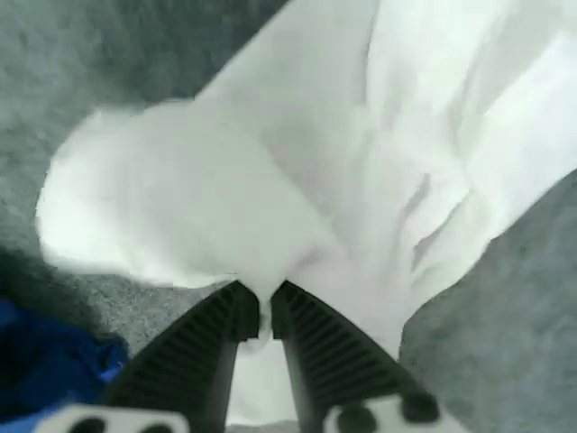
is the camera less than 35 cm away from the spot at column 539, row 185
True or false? True
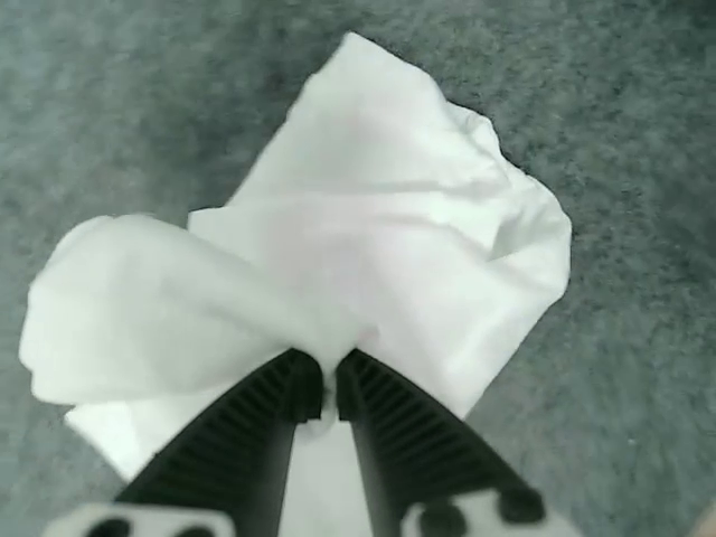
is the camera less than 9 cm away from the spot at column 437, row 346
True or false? False
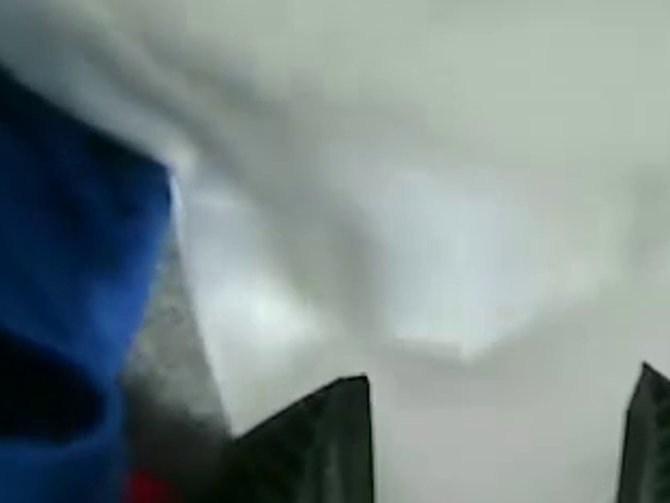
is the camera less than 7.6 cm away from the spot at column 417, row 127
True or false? False
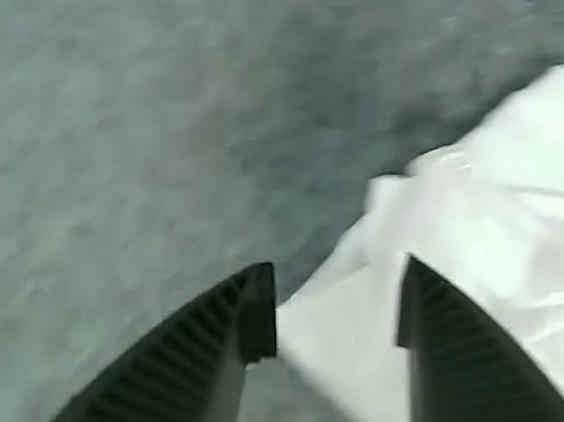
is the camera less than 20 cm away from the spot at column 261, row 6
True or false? False
